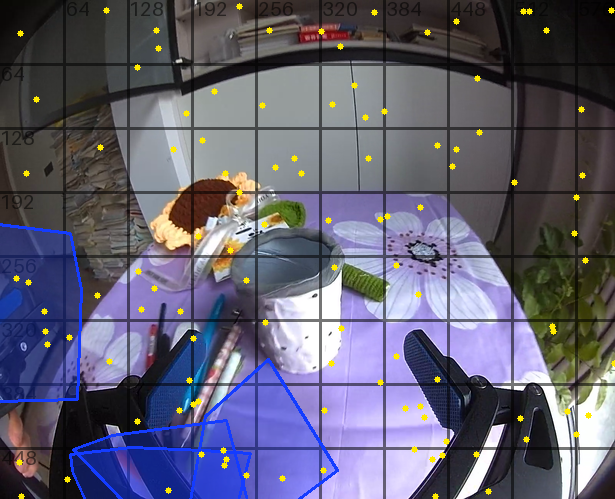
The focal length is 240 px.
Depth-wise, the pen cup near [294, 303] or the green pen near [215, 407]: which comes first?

The pen cup.

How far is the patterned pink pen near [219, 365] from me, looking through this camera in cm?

18.1 centimeters.

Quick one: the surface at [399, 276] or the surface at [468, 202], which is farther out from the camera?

The surface at [468, 202].

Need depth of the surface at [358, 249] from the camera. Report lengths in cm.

30.8 centimeters.

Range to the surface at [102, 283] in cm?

118.3 centimeters.

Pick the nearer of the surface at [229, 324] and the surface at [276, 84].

The surface at [229, 324].

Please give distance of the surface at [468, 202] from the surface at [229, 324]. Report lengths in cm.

77.5 centimeters.

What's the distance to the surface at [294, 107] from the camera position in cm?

53.4 centimeters.

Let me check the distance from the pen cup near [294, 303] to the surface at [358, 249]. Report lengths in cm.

19.9 centimeters.

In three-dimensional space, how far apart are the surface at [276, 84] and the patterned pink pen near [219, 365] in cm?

64.1 centimeters.

